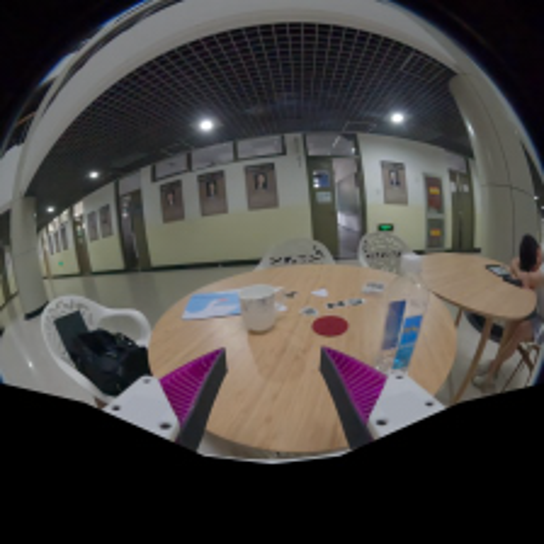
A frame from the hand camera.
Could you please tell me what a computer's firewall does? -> It filters network traffic.
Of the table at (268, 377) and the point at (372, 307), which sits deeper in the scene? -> The point at (372, 307)
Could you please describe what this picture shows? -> A gripper with two fingers faces a round wooden table holding a few small items, in an indoor hall with white chairs, framed portraits on the wall and a person seated at the right.
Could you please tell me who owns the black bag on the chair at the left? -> Sorry, the photo can't show that.
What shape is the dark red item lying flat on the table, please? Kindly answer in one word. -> Round
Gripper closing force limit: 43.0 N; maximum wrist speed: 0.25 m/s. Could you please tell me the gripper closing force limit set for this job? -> The gripper closing force limit is 43.0 N.
